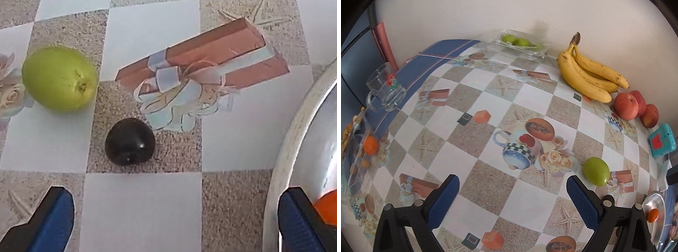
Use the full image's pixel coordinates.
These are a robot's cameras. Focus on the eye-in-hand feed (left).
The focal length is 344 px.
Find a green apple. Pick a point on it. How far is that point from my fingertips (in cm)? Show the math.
Where the fingertips would meet: pixel (176, 197), depth ≈ 12.9 cm
Green apple: pixel (59, 79), depth ≈ 18.5 cm
Ahead = object depth − fingertip depth = 18.5 − 12.9 = 5.6 cm
Right of the fingertips ≈ -6.5 cm
Down from the fingertips ≈ -4.9 cm
Distance = √(ahead² + right² + down²) = √(5.6² + (-6.5)² + (-4.9)²) = 9.9 cm
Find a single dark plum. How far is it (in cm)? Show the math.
Location: (129, 142)
Edges: (104, 146), (155, 137)
Size in pixels = √((155 − 104)² + (146 − 137)²) = 52 px
True size ≈ 2.7 cm
Distance = focal length × true size ÷ size in pixels = 344 × 2.7 ÷ 52 = 17.9 cm
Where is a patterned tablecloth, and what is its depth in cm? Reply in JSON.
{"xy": [142, 211], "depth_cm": 17.3}
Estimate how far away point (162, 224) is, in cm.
16.8
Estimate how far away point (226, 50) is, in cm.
20.8
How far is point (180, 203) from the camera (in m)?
0.172
